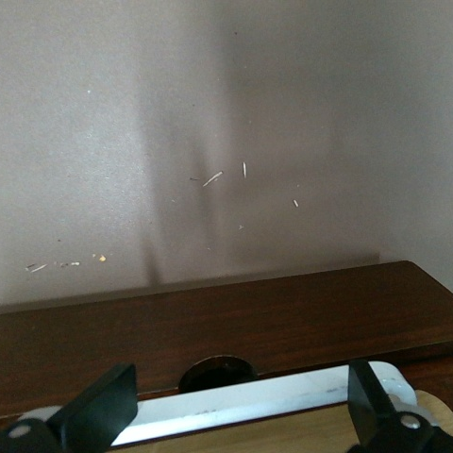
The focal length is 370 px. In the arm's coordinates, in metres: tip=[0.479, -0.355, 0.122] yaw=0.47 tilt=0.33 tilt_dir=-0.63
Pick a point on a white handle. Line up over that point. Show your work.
White handle: at (260, 397)
Where the gripper would land: (240, 368)
Error right in the picture: about 0.005 m
Error up in the picture: about 0.002 m
Picture right, in the arm's axes = (cos(yaw), sin(yaw)) = (cos(0.47), sin(0.47)) = (0.892, 0.453)
Picture up, in the arm's axes = (-sin(yaw), cos(yaw)) = (-0.453, 0.892)
Move = error right * picture right + error up * picture up = 0.005 * (0.892, 0.453) + 0.002 * (-0.453, 0.892) = (0.004, 0.004) m
New position = tip + move = (0.479, -0.355) + (0.004, 0.004) = (0.483, -0.351) m
Distance to move = sqrt(0.004^2 + 0.004^2) = 0.006 m
Lined up before moving (within 0.02 m)? 0.006 < 0.02, so yes
